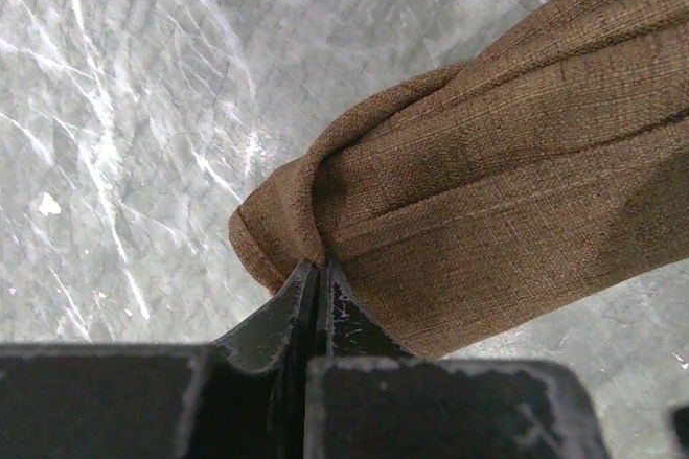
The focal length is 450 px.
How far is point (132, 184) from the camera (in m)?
0.19
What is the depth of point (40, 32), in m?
0.18
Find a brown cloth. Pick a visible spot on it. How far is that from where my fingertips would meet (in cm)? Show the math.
Where the fingertips would meet: at (322, 268), depth ≈ 14.9 cm
Brown cloth: at (571, 159), depth ≈ 12.3 cm
Ahead = object depth - fingertip depth = 12.3 - 14.9 = -2.6 cm
Right of the fingertips ≈ 6.9 cm
Down from the fingertips ≈ -3.3 cm
Total distance = √(ahead² + right² + down²) = √((-2.6)² + 6.9² + (-3.3)²) = 8.1 cm
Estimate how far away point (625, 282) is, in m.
0.14
